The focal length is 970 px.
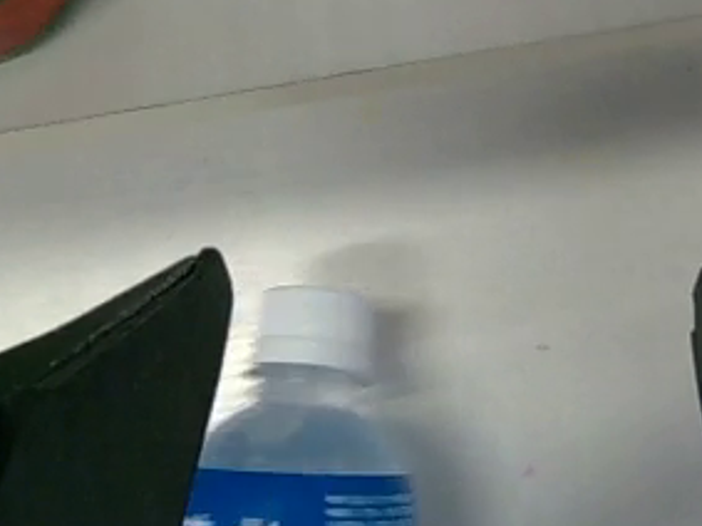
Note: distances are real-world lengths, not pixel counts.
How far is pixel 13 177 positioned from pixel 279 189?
8.1 centimetres

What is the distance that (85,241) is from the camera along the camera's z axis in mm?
307

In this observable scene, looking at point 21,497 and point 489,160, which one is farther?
point 489,160

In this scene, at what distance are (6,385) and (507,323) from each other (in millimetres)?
205

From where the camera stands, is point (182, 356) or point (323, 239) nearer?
point (182, 356)

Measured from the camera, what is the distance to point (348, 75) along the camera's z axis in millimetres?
240

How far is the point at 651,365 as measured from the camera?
28.3cm

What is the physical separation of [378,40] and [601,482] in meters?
0.14

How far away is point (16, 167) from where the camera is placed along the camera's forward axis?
1.026ft

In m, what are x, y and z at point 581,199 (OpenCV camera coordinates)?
(0.071, -0.019, 0.292)

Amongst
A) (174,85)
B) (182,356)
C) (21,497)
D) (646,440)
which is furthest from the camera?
(646,440)

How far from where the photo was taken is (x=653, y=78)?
29.6cm

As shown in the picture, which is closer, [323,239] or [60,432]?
[60,432]

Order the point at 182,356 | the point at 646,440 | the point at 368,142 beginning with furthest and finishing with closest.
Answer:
1. the point at 368,142
2. the point at 646,440
3. the point at 182,356

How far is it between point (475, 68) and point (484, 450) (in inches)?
4.41

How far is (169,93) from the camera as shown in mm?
242

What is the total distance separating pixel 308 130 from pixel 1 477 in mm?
222

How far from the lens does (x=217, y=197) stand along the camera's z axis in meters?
0.30

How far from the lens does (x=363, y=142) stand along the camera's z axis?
30.3 cm

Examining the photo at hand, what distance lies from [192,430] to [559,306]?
0.556ft

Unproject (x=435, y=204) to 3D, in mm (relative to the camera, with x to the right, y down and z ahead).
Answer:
(26, -18, 297)

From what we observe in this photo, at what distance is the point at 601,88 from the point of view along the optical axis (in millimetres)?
297

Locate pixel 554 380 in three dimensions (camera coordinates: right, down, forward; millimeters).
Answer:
(60, 35, 285)
